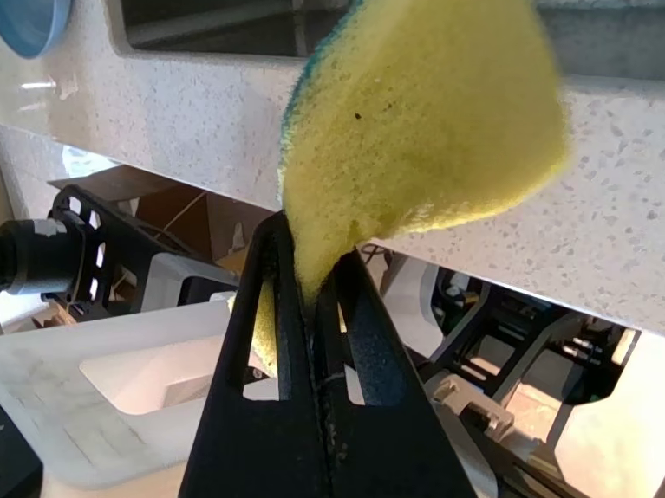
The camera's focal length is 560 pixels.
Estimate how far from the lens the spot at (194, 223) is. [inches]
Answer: about 76 in
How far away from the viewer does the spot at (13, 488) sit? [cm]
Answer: about 24 cm
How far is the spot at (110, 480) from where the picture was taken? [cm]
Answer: about 25 cm
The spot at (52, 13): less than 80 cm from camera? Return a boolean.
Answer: true
